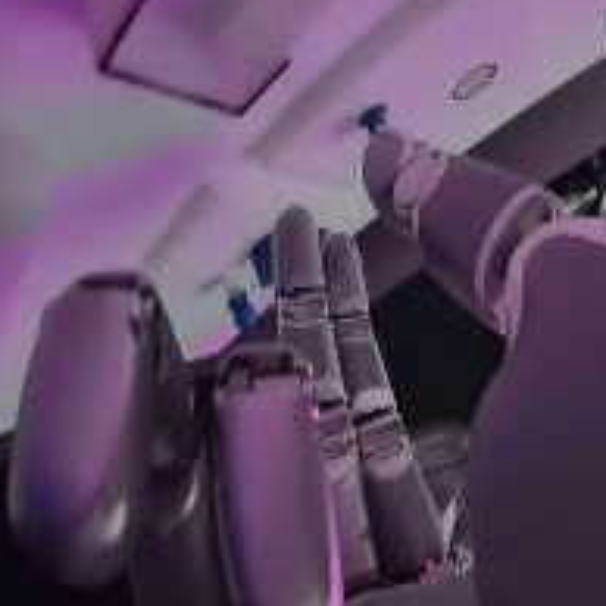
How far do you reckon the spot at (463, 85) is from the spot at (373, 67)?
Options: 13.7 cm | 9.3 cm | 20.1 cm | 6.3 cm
6.3 cm
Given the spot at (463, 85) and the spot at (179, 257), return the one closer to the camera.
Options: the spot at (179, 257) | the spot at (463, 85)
the spot at (463, 85)
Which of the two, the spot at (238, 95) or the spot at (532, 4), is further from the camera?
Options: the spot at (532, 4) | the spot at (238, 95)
the spot at (532, 4)
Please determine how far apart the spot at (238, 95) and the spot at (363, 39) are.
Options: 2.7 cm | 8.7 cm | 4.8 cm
4.8 cm
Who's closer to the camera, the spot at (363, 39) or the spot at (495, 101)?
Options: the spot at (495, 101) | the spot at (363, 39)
the spot at (363, 39)
